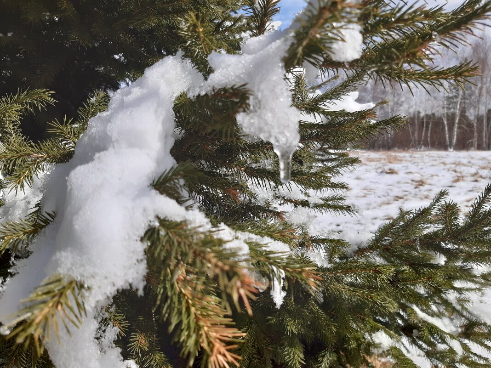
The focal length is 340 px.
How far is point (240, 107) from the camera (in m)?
0.228
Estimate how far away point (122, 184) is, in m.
0.236
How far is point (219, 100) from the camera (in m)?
0.241
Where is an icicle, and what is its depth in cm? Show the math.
Location: (284, 164)
Endpoints: (283, 149), (286, 183)
Size in pixels = sqrt((286 - 283)^2 + (183 - 149)^2) = 34 px
Real size ≈ 2.8 cm
Depth = focal length * real size / size in pixels = 340 * 2.8 / 34 = 28.0 cm
